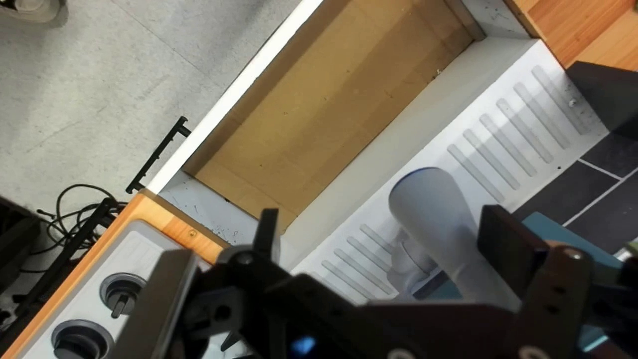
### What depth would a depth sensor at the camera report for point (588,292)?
93mm

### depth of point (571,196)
316mm

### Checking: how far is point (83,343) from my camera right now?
371mm

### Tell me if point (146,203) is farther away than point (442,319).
Yep

